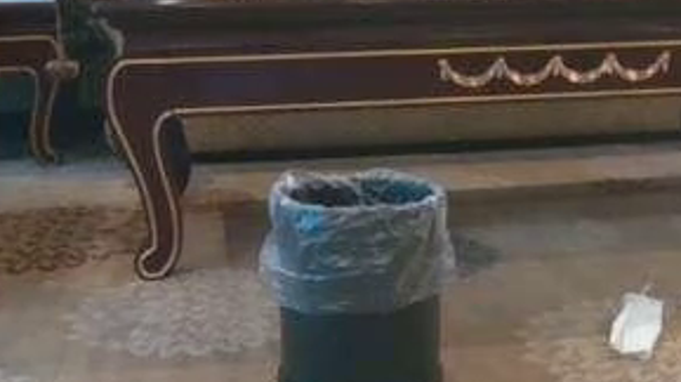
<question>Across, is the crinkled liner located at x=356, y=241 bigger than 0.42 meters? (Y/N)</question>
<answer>N</answer>
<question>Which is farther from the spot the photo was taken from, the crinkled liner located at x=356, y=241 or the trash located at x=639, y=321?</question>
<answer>the trash</answer>
